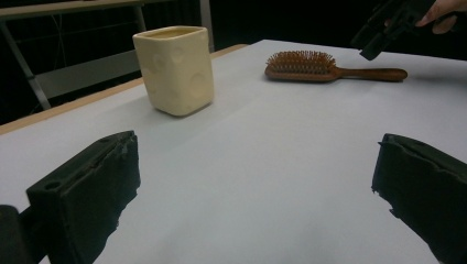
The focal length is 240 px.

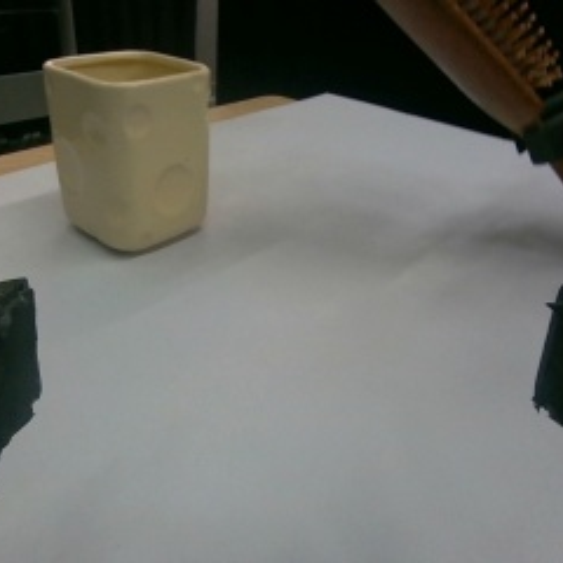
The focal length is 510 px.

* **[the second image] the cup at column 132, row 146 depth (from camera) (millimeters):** 291
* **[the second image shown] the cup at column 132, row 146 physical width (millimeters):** 97
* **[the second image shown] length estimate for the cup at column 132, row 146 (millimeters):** 140
